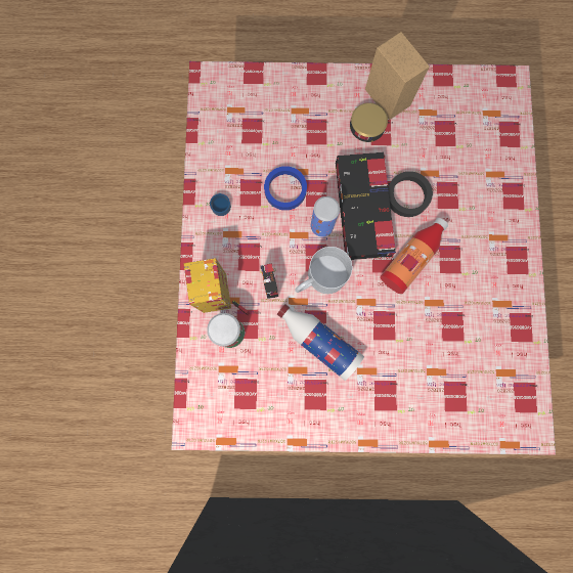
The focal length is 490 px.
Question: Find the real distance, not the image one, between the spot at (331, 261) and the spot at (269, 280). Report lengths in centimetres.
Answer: 17.1

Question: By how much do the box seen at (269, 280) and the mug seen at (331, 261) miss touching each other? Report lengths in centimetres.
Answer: 3.7

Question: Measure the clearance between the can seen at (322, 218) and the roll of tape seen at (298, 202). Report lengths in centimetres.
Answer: 4.5

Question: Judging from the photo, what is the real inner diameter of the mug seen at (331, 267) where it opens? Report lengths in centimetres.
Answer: 8.7

